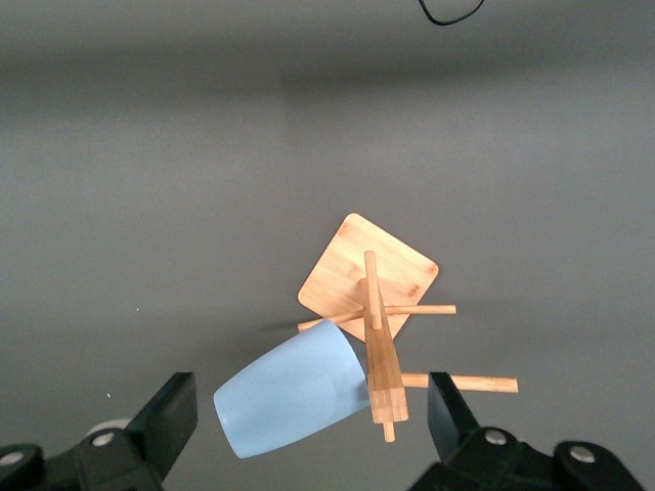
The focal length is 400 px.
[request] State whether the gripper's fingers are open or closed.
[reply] Open
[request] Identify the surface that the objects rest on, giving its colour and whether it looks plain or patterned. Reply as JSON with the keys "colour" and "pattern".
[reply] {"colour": "grey", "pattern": "plain"}
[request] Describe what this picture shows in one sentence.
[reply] A light blue cup lies next to a wooden stand with pegs and a square base on a plain grey surface, with the black fingers of a gripper at the bottom of the view.
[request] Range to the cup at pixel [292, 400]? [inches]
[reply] 11.2in.
